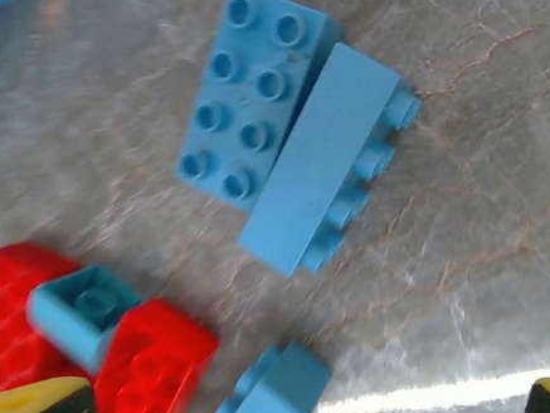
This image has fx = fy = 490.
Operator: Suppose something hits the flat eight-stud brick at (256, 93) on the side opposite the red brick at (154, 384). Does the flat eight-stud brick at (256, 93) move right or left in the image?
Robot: left
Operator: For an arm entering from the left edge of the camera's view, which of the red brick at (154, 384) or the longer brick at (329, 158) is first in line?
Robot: the red brick
